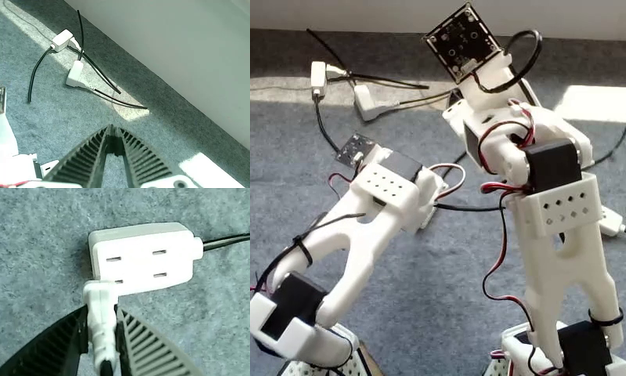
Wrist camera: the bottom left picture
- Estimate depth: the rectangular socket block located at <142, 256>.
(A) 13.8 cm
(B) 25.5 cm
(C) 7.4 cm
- A
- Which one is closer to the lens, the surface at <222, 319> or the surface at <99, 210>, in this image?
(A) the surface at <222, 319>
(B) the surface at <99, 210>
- B
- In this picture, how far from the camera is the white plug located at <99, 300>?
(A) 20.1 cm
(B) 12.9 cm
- B
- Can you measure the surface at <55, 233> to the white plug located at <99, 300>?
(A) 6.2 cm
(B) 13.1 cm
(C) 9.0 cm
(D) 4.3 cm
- D
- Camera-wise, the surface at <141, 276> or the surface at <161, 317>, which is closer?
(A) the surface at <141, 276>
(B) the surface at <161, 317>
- A
